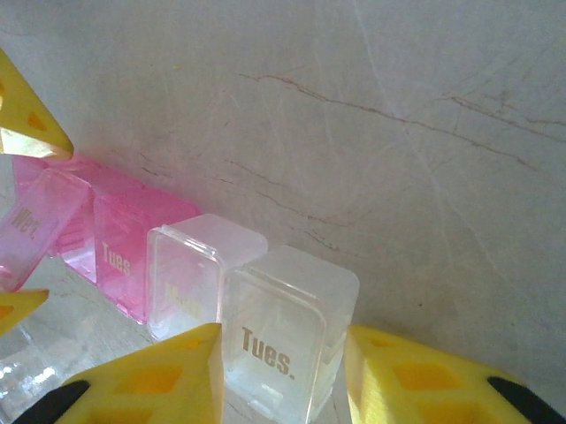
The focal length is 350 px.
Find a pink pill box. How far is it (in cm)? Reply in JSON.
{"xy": [125, 216], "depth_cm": 10.5}
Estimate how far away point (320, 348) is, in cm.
7.8
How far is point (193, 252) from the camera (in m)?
0.090
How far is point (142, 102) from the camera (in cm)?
12.2
